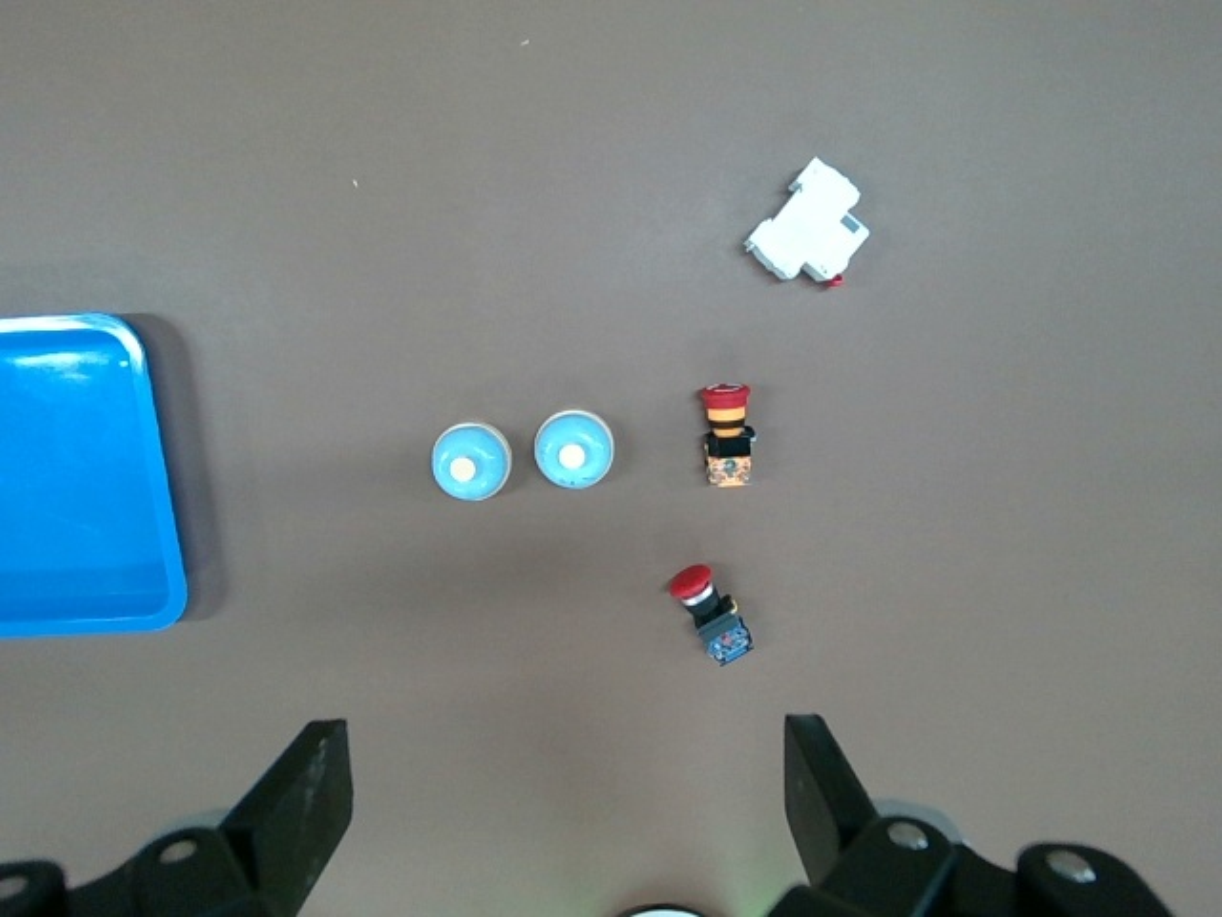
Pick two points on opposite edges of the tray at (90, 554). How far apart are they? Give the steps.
Real span ~ 26.2 cm
Edge pixels: (83, 316), (94, 633)
Span in the image = sqrt((94 - 83)**2 + (633 - 316)**2) = 317 px
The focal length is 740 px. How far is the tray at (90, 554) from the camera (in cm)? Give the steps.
Depth = focal length * real span / span in the image = 740 * 26.2 / 317 = 61.2 cm
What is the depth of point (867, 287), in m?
0.570
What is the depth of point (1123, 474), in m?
0.589
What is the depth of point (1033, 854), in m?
0.099
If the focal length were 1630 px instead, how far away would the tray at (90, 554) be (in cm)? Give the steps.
Depth = focal length * real span / span in the image = 1630 * 26.2 / 317 = 134.7 cm
